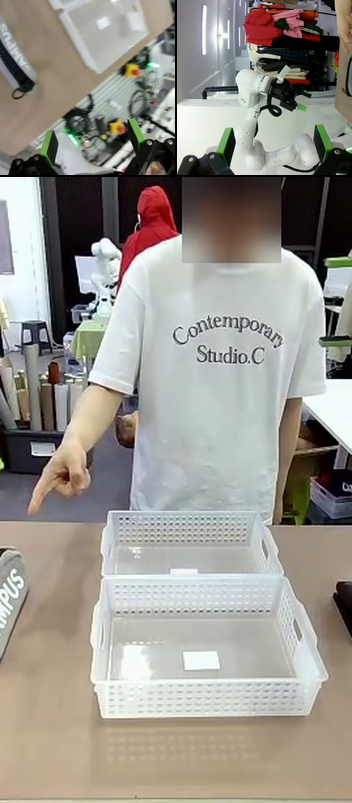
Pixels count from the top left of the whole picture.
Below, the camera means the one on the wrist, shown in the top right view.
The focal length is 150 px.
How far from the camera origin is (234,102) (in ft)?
6.659

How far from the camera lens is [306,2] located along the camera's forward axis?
3024 mm

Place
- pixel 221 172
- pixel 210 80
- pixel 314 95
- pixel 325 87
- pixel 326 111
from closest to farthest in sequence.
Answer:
pixel 221 172, pixel 326 111, pixel 314 95, pixel 325 87, pixel 210 80

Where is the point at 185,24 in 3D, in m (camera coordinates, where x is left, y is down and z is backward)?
(1.283, -1.004, -2.088)

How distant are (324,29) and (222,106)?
250.0 centimetres

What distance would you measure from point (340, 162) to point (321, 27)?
11.212ft

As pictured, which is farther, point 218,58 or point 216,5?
point 218,58

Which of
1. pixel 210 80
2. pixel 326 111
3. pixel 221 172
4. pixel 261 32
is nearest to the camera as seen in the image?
pixel 221 172

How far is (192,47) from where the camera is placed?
7.935 ft

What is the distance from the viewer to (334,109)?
76.07 inches

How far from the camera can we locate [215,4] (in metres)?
3.258

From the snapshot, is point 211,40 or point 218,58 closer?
point 211,40

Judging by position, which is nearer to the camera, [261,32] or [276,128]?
[261,32]

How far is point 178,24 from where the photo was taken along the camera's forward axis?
186.9 cm

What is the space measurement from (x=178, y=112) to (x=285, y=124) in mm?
1493

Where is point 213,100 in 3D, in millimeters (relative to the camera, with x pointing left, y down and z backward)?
(739, 192, -2097)

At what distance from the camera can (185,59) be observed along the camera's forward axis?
2.192 metres

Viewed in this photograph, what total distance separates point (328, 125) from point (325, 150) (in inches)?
84.70

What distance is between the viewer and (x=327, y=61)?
114.10 inches

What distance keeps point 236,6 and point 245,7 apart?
71.7 cm

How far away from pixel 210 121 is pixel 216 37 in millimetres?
2513

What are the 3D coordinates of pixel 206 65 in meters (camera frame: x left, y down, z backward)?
(1.263, -0.479, -3.143)

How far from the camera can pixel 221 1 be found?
3.689 meters
